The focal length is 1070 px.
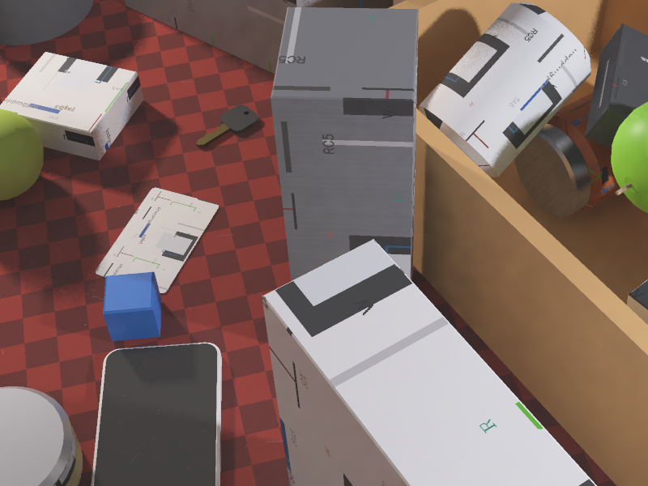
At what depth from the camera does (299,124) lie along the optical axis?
0.53 meters

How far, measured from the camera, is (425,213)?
66.5cm

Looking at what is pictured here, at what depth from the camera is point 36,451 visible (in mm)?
596

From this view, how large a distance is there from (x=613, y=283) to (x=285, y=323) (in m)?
0.32

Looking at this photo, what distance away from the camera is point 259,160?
790 mm

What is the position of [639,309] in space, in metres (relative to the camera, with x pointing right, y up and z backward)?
(0.161, -0.034, -0.549)

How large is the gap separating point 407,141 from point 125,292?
233mm

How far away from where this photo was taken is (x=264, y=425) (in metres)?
0.64

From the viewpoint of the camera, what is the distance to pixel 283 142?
53.9cm

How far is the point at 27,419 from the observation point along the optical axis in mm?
610

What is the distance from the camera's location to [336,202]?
568 millimetres

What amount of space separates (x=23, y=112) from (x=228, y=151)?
15.3cm

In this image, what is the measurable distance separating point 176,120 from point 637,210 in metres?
0.35

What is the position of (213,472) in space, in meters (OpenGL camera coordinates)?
(-0.063, -0.131, -0.612)

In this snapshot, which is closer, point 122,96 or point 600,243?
point 600,243

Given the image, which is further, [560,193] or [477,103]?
[560,193]

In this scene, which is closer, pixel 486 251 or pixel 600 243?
pixel 486 251
